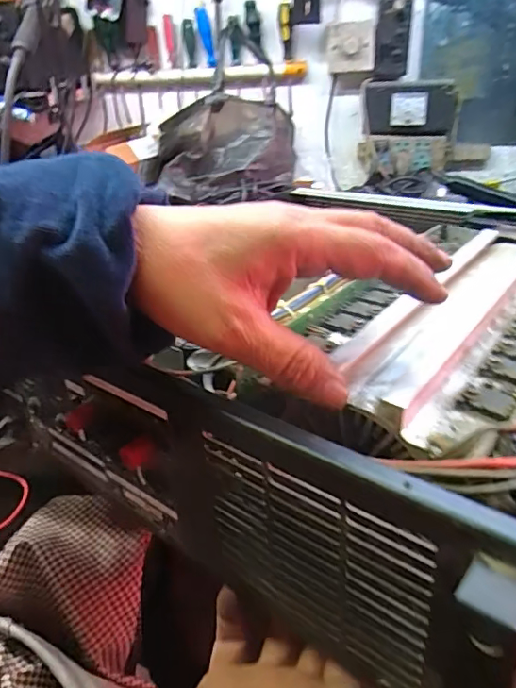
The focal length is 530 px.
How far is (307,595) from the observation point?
0.912 feet

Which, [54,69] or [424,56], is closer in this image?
[54,69]

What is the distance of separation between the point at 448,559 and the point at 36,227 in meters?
0.22

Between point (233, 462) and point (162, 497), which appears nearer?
point (233, 462)

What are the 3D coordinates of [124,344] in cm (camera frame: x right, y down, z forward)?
(-6.5, 0.0, 25.7)

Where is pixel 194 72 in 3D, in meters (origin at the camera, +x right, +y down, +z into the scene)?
(-0.140, -0.605, 1.166)

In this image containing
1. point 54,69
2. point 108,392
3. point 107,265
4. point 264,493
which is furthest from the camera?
point 54,69

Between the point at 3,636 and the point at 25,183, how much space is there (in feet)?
1.15

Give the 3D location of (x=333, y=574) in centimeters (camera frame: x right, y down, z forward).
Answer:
(3.6, 11.0, 25.5)

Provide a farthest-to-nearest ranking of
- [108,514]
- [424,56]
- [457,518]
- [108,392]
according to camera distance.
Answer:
[424,56] > [108,514] > [108,392] > [457,518]

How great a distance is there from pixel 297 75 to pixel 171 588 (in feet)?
3.43

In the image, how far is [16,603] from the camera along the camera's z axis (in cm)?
46.1

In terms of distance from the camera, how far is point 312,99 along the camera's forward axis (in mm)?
1147

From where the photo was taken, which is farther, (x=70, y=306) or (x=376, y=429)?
(x=376, y=429)

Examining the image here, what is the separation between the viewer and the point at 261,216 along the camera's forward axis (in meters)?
0.25

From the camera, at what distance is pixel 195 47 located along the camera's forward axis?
3.823 feet

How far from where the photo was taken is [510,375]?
30.3cm

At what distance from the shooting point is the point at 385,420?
0.874 feet

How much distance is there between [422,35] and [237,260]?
102.4cm

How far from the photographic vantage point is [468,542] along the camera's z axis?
0.632 feet

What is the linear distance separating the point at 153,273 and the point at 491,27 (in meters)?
1.06

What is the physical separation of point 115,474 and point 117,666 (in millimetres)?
218

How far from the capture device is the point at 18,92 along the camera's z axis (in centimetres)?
92.5
